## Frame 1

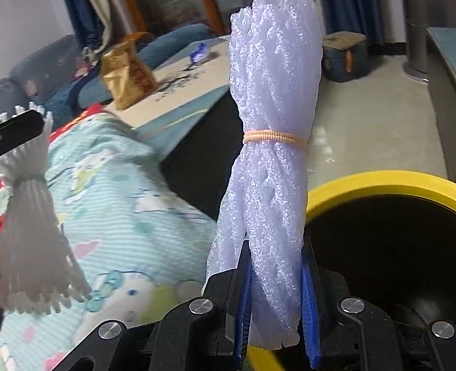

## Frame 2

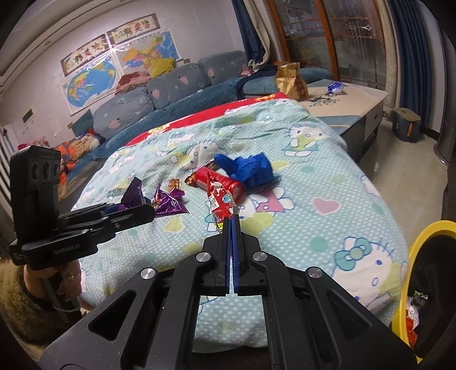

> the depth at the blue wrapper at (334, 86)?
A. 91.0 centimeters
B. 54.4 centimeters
A. 91.0 centimeters
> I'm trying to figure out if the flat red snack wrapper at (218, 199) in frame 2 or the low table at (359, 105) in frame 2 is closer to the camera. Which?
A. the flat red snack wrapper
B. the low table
A. the flat red snack wrapper
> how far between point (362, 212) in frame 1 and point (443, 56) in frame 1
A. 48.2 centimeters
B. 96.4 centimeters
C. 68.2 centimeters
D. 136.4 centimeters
C. 68.2 centimeters
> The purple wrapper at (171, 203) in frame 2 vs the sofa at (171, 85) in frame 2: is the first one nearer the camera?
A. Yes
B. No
A. Yes
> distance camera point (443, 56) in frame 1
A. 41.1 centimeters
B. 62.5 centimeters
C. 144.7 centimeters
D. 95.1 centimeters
B. 62.5 centimeters
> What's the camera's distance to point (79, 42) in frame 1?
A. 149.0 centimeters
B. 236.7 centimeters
B. 236.7 centimeters
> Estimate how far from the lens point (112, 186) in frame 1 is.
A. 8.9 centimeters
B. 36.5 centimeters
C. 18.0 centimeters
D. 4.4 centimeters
B. 36.5 centimeters
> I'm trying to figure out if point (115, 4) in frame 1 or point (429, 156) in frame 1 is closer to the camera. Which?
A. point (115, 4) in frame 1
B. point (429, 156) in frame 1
B. point (429, 156) in frame 1
